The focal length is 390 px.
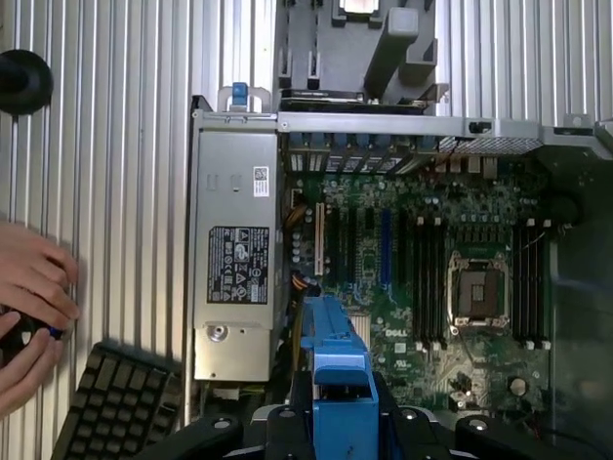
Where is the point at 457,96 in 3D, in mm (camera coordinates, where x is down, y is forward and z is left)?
(-174, 499, -196)

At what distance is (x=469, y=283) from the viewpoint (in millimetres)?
468

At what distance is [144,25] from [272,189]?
346 mm

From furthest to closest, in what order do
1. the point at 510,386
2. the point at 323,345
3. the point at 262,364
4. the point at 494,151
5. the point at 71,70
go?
the point at 71,70 > the point at 510,386 > the point at 494,151 > the point at 262,364 > the point at 323,345

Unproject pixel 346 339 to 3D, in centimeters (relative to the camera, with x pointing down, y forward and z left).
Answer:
(3.8, 13.3, -1.4)

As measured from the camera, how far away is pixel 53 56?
0.498 m

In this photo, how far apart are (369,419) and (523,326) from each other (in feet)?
1.464

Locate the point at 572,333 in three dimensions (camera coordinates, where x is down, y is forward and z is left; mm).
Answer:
(120, 437, -308)

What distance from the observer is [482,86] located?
1.639 ft

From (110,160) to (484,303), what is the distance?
503 mm

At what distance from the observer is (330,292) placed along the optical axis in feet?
1.529

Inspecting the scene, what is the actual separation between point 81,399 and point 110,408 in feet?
0.121

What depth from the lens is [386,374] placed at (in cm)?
46.4

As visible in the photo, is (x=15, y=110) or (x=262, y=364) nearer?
(x=262, y=364)

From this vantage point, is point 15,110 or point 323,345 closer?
point 323,345

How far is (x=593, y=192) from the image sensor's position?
402mm

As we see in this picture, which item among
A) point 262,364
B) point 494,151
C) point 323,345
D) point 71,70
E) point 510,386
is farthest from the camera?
point 71,70

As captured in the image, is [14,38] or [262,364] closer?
[262,364]

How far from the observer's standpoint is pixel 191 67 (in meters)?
0.495

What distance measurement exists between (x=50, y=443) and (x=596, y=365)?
64.7 centimetres

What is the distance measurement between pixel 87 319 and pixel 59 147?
22.3 centimetres

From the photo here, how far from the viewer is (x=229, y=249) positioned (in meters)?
0.321

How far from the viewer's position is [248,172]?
0.324 m
